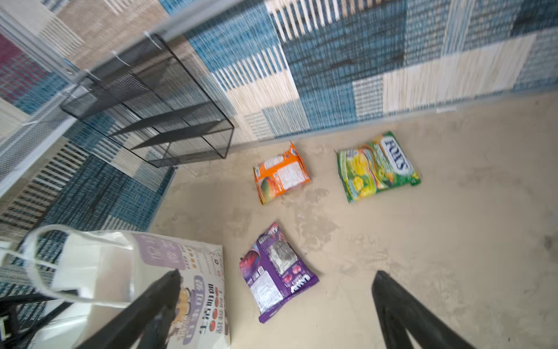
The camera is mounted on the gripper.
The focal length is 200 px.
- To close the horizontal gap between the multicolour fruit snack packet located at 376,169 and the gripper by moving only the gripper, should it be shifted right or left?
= right
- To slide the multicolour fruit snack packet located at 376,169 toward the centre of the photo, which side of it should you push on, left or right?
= right
